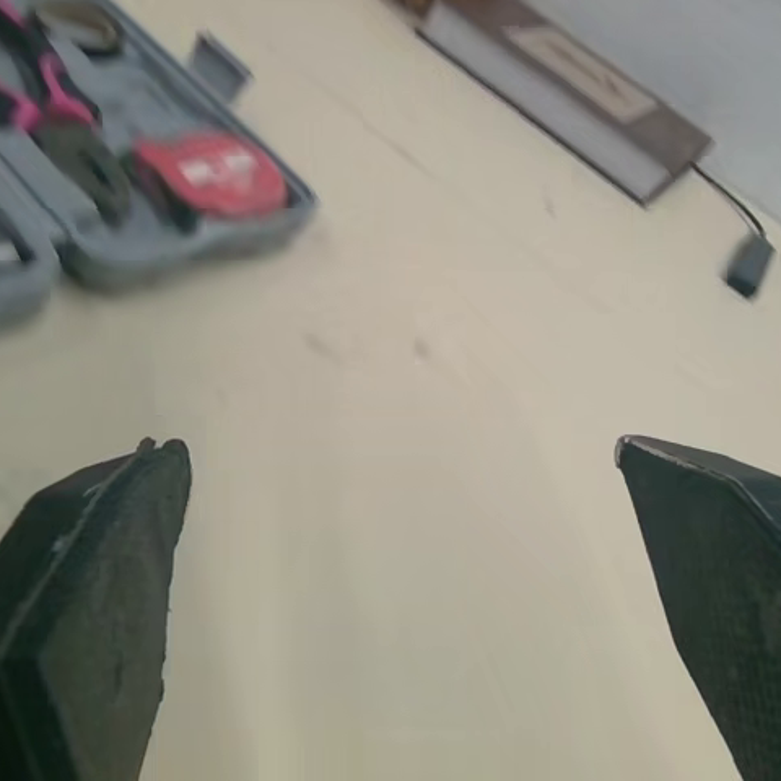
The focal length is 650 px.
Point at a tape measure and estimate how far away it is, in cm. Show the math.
Location: (217, 174)
Opposite edges: (139, 174), (282, 174)
Size in pixels = 282 - 139 = 143 px
True size ≈ 6.1 cm
Distance from the camera = focal length · true size / size in pixels = 650 · 6.1 / 143 = 27.7 cm
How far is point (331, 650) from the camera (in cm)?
18.7
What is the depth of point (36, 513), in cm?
6.7
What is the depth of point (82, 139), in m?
0.264
